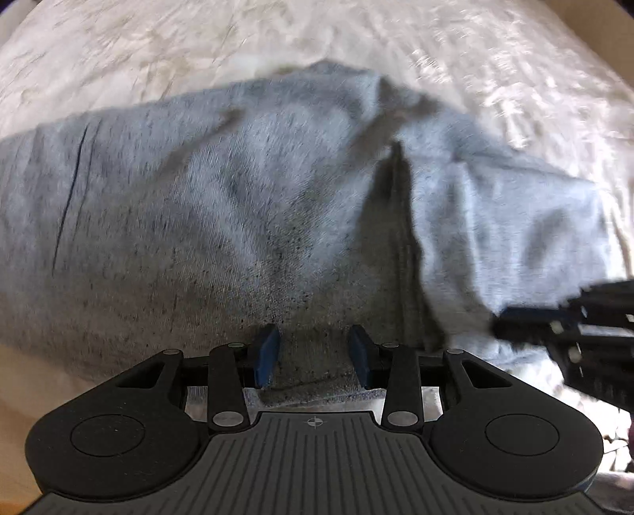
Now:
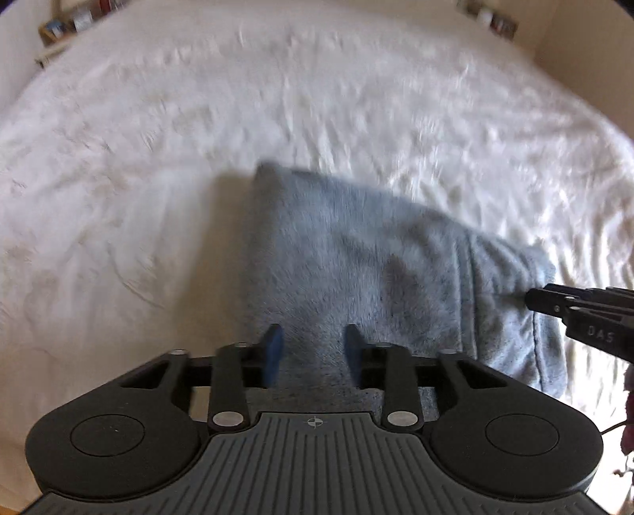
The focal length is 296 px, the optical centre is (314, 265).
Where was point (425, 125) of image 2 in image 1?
[499, 59]
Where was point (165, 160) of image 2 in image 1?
[241, 44]
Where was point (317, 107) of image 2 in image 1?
[401, 20]
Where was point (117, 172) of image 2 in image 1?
[177, 55]
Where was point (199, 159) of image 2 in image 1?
[286, 46]
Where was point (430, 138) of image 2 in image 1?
[506, 72]
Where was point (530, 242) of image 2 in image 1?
[591, 187]
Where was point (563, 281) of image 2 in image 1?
[613, 230]
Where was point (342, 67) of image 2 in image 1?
out of view
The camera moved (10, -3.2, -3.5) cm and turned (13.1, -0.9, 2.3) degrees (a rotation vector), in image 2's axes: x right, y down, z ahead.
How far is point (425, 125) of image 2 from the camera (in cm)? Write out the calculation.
Match in image 1: (499, 59)
Lens distortion: too large to triangulate
Depth by eye ≈ 37.8 cm
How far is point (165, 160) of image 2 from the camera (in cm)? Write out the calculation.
Match in image 1: (241, 44)
Lens distortion: too large to triangulate
Depth by eye ≈ 29.7 cm
